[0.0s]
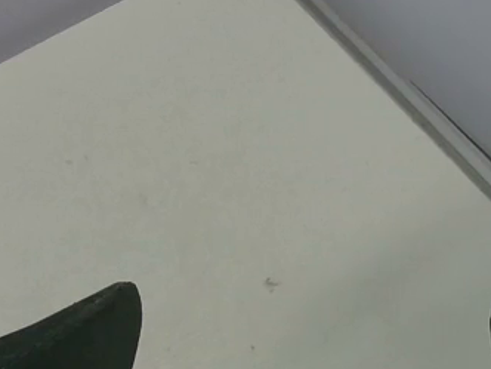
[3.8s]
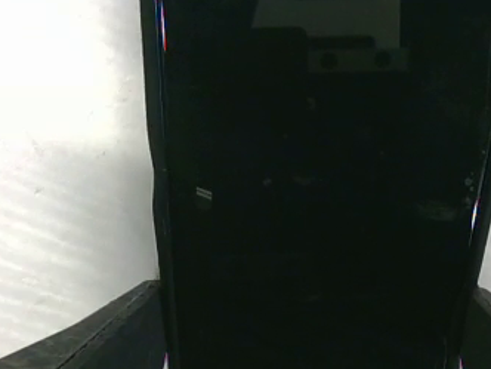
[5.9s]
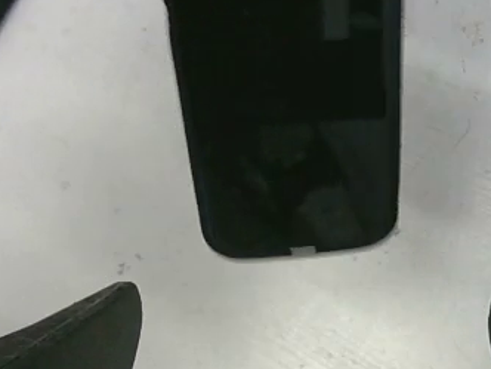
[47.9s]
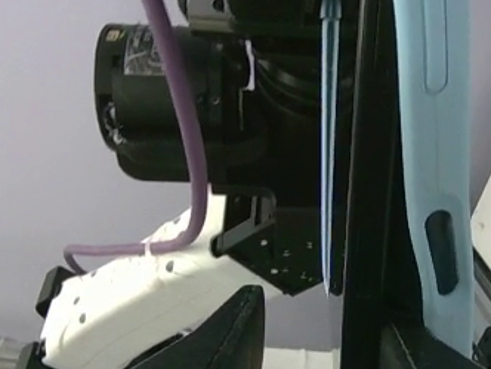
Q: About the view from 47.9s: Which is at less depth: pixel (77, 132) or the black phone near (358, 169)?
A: the black phone near (358, 169)
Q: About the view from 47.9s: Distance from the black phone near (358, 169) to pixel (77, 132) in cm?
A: about 62.0 cm
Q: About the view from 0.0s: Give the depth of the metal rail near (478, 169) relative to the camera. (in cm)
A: about 46.3 cm
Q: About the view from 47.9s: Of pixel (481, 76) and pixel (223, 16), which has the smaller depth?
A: pixel (223, 16)
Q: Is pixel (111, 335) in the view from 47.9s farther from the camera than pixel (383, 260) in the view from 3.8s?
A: yes
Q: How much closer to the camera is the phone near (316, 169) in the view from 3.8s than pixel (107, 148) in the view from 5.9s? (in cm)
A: 32.4 cm
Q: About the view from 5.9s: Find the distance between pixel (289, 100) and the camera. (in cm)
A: about 19.2 cm
